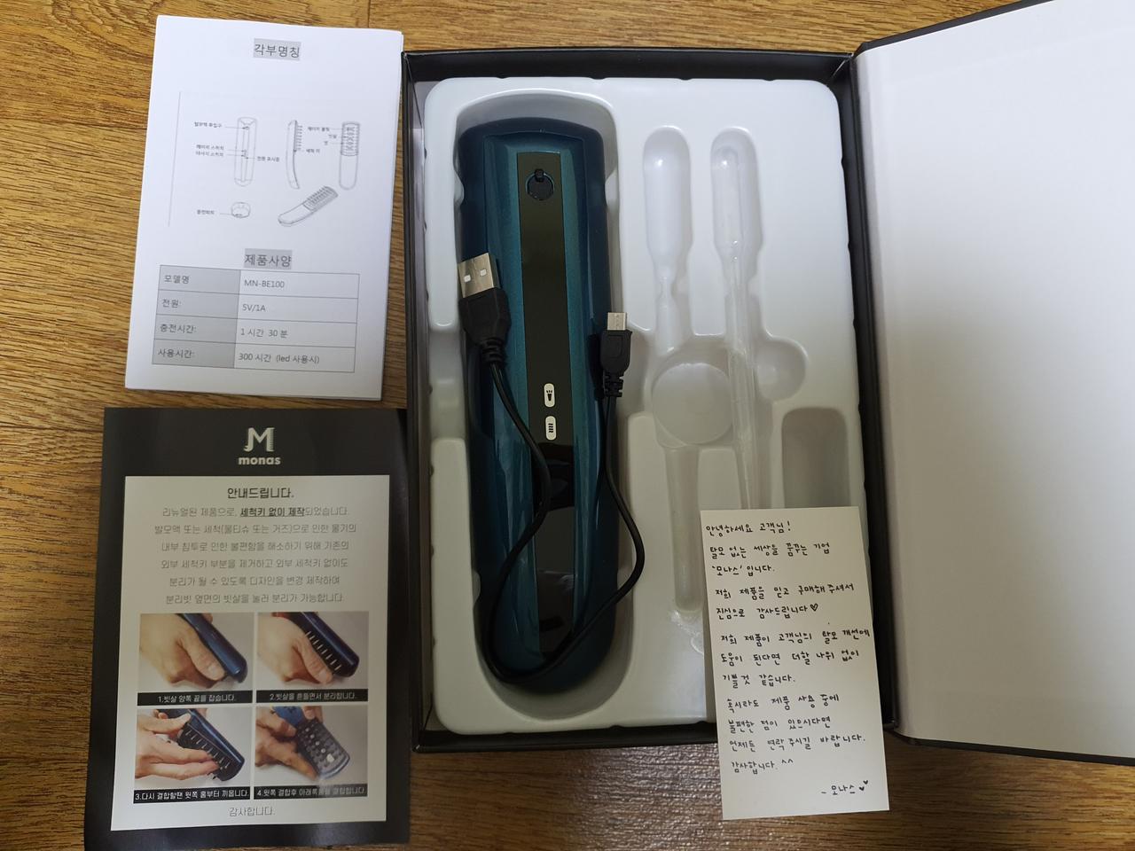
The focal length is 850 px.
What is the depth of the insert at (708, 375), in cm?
28.9
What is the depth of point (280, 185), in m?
0.304
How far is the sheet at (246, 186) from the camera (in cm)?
30.6
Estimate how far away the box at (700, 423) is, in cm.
28.7
